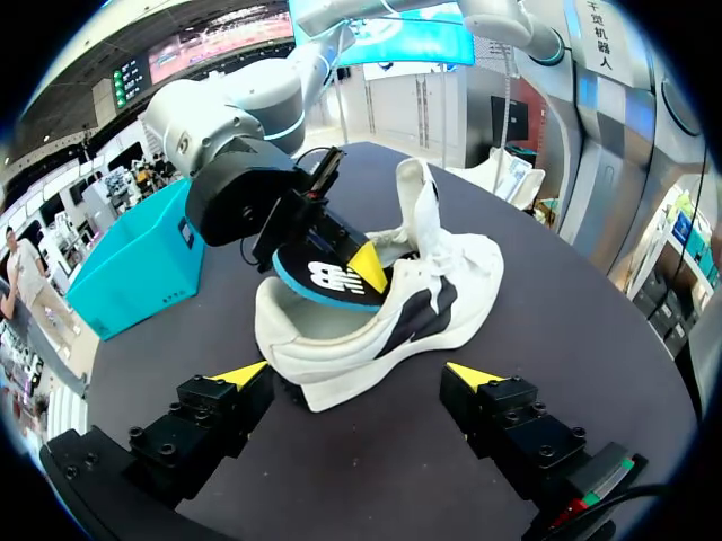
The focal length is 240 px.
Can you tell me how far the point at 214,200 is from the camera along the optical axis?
121mm

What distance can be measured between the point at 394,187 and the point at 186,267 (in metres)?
0.463

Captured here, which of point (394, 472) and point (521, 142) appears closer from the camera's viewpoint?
point (394, 472)

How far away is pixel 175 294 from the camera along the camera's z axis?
0.315 meters

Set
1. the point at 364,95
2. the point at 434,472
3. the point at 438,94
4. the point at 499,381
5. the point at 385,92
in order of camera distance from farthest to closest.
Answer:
1. the point at 364,95
2. the point at 385,92
3. the point at 438,94
4. the point at 434,472
5. the point at 499,381

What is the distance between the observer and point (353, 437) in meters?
0.177

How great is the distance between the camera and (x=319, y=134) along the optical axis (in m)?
4.896

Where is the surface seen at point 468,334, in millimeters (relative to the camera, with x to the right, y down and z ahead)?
(113, 60, 224)

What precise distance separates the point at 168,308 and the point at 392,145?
4175mm

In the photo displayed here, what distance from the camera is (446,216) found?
41.3 centimetres

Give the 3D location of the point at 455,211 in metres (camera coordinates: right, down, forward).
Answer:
(0.187, -0.126, 0.425)

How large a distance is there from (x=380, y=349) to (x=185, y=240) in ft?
1.272

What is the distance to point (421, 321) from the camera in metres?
0.187

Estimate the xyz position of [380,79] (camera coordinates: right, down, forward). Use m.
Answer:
(0.389, -3.523, 3.186)

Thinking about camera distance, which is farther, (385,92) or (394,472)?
(385,92)

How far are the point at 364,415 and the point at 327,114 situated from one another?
625.7cm

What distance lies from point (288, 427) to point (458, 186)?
22.48 inches

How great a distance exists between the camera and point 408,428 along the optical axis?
0.582 ft

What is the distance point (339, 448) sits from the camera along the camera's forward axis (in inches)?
6.71

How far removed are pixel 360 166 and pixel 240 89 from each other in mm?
523

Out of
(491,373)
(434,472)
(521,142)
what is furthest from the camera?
(521,142)

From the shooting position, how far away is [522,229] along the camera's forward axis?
36.7 centimetres

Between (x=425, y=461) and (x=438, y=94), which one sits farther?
(x=438, y=94)
